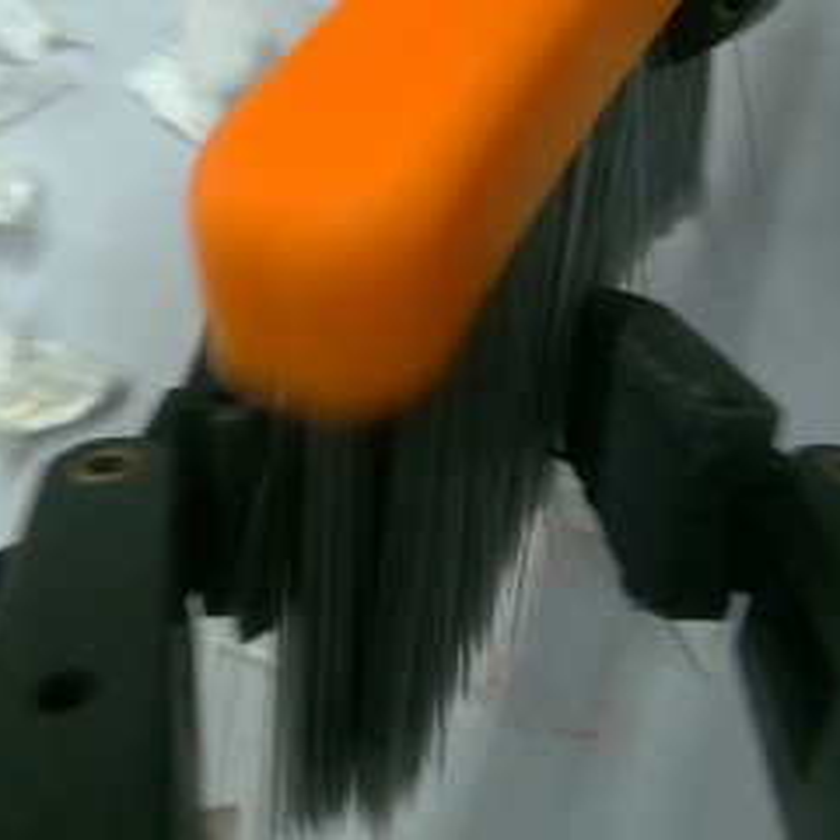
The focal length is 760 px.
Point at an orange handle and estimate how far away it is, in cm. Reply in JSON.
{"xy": [386, 159], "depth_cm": 6.7}
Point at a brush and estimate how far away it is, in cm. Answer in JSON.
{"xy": [446, 173], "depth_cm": 6.8}
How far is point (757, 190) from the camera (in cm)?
19.3
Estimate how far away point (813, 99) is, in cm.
20.0
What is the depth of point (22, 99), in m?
0.24
